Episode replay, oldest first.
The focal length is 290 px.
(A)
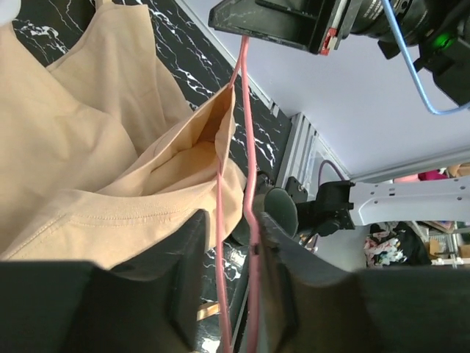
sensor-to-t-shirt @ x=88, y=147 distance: 31 cm
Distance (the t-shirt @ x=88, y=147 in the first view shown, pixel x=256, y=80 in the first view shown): 50 cm
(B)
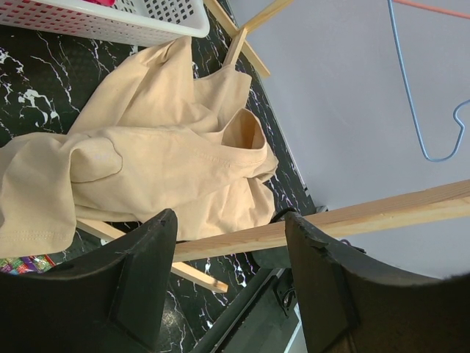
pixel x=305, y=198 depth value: 81 cm
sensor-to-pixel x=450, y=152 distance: 69 cm
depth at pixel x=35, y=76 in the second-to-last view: 29 cm
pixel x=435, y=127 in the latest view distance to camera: 69 cm
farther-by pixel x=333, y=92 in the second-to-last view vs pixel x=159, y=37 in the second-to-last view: 22 cm
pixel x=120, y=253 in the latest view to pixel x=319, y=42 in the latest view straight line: 83 cm
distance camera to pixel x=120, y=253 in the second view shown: 9 cm
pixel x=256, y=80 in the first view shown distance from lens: 72 cm
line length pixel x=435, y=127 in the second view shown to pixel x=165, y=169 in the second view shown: 67 cm
